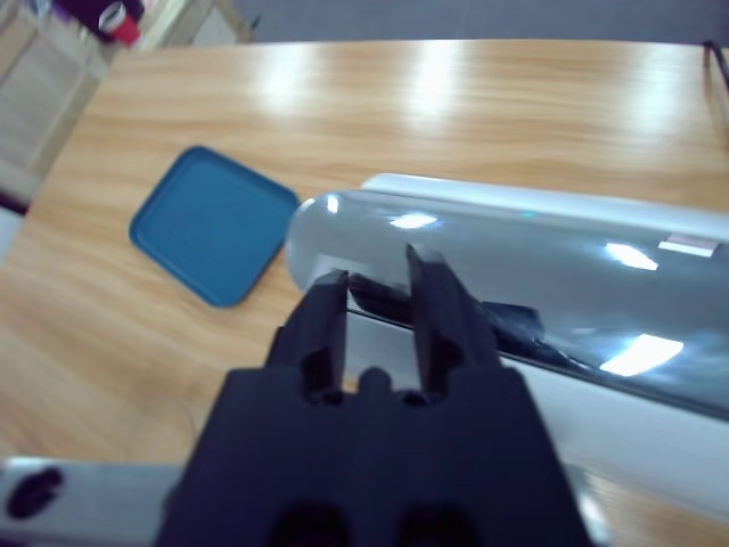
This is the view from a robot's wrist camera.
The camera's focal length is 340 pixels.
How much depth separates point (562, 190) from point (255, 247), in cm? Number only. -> 8
